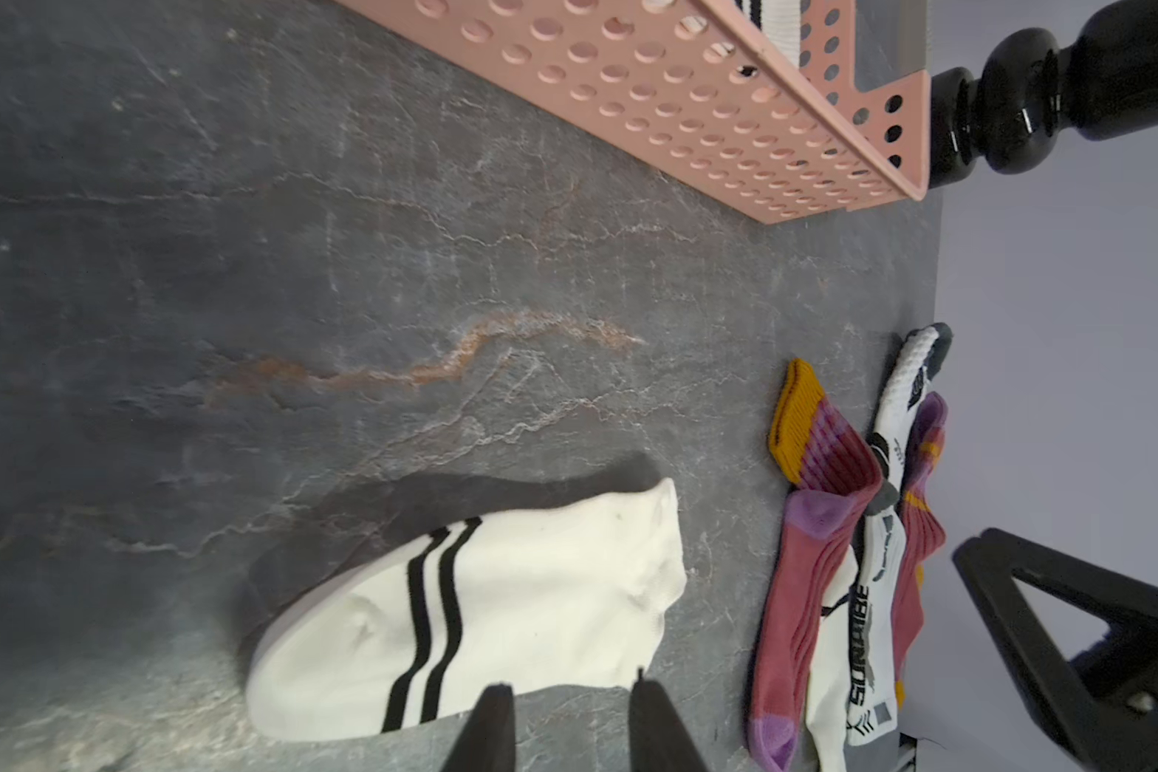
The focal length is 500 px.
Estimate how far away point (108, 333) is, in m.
0.118
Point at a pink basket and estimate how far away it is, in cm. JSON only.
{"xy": [637, 69], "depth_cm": 16.7}
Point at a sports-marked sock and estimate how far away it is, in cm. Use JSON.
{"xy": [927, 342], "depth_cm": 47.3}
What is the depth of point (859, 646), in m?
0.422
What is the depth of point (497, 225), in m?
0.188
